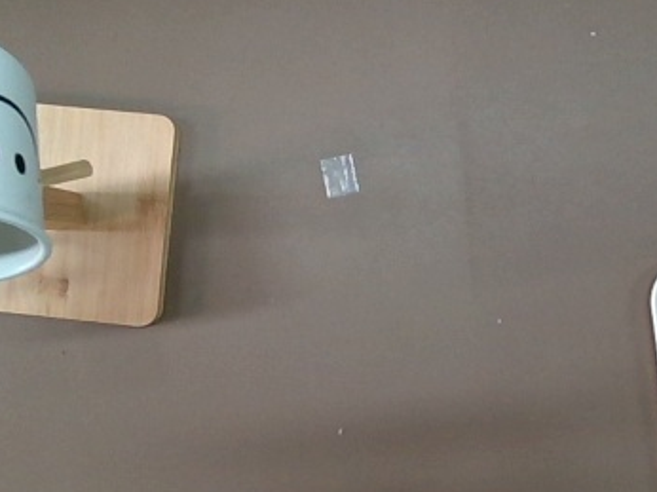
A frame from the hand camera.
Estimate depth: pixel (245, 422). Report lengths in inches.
22.1 inches.
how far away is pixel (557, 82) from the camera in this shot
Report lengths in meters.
0.539 meters.
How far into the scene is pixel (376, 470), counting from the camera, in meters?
0.546 meters.
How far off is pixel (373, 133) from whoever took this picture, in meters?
0.556 meters.
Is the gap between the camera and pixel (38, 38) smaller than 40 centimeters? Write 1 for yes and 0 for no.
0
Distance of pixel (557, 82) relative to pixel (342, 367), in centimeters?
26.6 centimeters.
